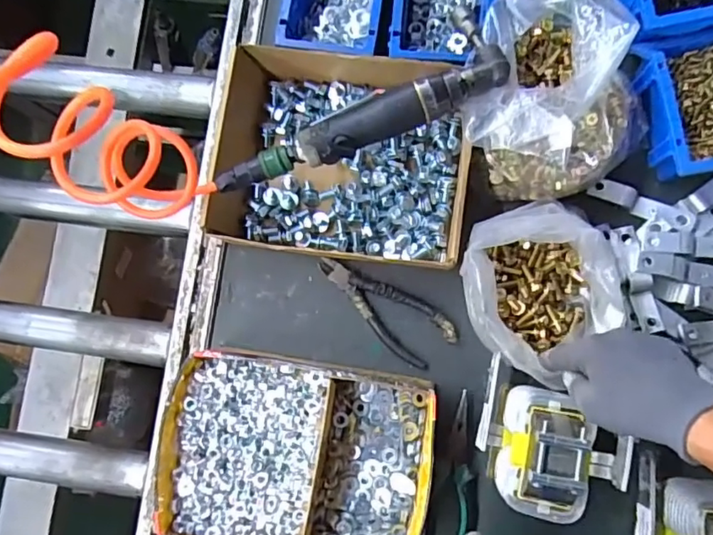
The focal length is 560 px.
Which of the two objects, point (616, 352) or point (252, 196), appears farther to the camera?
point (252, 196)

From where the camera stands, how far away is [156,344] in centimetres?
62.8

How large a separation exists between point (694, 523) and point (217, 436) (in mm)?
427

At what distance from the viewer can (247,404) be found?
0.540m

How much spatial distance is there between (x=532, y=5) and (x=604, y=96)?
10.6 centimetres

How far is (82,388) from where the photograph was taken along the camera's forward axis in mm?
864

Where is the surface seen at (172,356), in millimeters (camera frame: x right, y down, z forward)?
(-202, 97, 615)

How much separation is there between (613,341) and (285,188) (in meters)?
0.350

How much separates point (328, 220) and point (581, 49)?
295 mm

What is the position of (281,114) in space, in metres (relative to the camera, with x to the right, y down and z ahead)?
(-0.080, -0.163, 0.595)

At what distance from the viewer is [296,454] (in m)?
0.538

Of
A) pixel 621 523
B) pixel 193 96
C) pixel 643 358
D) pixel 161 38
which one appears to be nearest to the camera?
pixel 643 358

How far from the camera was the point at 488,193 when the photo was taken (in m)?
0.572

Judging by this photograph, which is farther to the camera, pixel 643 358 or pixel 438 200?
pixel 438 200

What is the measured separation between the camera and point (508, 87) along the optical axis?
510 millimetres

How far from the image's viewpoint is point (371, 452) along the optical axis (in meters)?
0.559

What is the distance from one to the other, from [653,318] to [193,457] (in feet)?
1.528

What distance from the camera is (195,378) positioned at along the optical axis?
536 millimetres

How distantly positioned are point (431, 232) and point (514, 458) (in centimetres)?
22.9

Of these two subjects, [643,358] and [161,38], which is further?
[161,38]

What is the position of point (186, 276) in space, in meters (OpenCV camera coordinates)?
(-0.187, 0.010, 0.618)

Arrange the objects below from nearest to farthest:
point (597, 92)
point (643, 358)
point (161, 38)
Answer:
point (643, 358), point (597, 92), point (161, 38)

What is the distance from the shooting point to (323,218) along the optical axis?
0.583 metres
